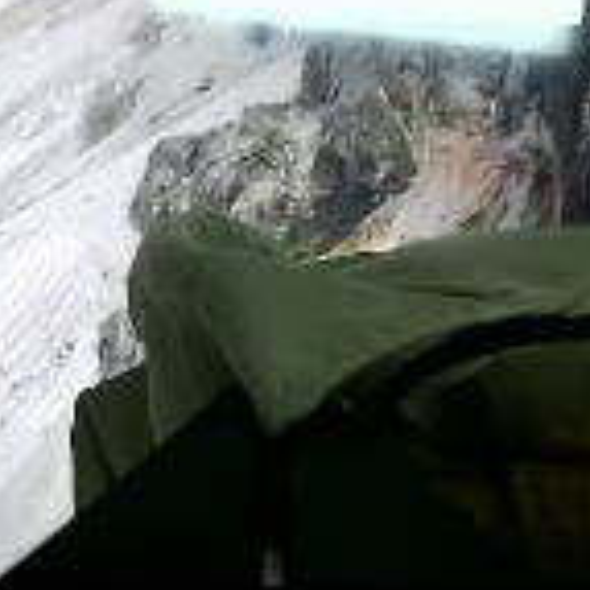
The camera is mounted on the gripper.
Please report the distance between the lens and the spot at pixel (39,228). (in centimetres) 37 cm
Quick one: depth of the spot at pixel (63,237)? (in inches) 15 in
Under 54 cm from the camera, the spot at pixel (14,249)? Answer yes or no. yes
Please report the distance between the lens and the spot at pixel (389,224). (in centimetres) 40 cm
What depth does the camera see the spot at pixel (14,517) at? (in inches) 14 in
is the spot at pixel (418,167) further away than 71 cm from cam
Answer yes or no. no
